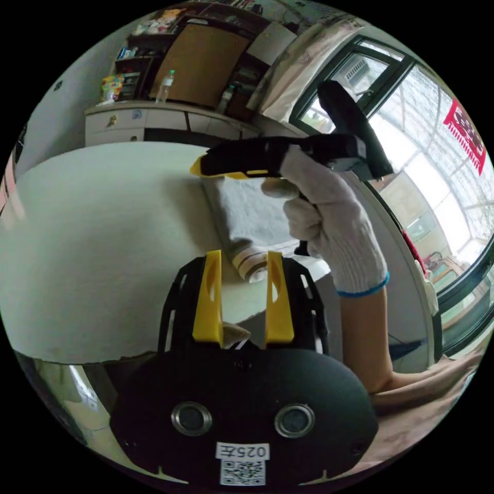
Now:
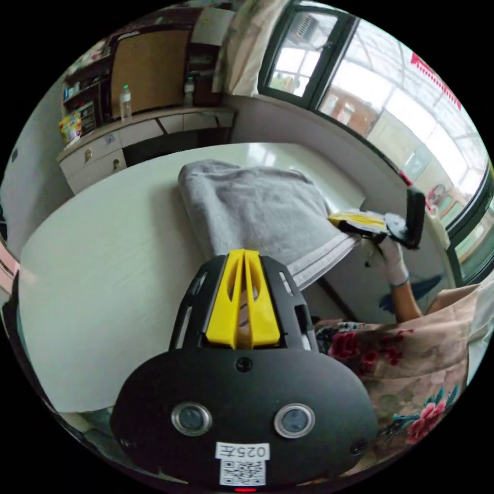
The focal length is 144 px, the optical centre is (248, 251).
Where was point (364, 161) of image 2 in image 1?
[368, 212]
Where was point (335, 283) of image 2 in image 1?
hidden
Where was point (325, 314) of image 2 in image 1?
hidden
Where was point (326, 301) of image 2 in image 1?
hidden
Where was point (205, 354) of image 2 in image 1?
on the gripper
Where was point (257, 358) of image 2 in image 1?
on the gripper
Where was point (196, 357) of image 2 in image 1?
on the gripper
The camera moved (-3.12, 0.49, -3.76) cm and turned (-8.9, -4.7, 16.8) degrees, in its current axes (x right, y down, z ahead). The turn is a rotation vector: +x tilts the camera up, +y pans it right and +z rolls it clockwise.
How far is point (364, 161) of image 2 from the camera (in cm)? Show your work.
Match in image 1: (368, 212)
Lens distortion: too large to triangulate
Depth by eye ≈ 51.2 cm
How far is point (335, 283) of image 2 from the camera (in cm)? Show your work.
Match in image 1: hidden, so can't triangulate
Depth by eye ≈ 113.4 cm
